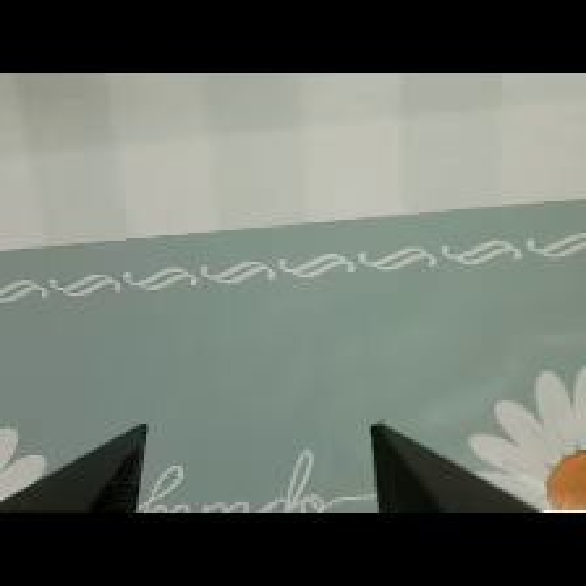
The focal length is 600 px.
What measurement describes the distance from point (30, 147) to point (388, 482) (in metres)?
0.215

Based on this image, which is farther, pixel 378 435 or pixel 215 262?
pixel 215 262

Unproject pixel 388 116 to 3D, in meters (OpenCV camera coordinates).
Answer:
(0.059, -0.092, 0.262)

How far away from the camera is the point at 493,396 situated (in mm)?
290

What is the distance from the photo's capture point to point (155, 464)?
0.312 m

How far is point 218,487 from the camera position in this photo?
1.025 feet

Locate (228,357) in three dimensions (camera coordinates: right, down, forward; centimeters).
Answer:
(-1.3, 1.5, 29.5)

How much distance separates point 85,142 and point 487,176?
182mm

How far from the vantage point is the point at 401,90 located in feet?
0.851

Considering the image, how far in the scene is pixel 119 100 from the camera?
0.878 ft

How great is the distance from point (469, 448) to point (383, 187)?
13.5 centimetres

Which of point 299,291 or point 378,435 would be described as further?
point 299,291

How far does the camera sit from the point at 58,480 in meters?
0.147

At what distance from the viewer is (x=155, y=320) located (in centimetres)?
29.3

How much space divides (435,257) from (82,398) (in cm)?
18.7

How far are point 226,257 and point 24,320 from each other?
0.347ft

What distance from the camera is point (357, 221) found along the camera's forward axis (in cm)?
27.5

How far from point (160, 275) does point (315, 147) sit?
9.3 cm

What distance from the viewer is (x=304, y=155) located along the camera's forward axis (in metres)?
0.269

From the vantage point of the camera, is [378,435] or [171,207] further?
[171,207]

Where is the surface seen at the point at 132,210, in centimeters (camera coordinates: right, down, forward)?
(-5.7, -5.4, 28.0)
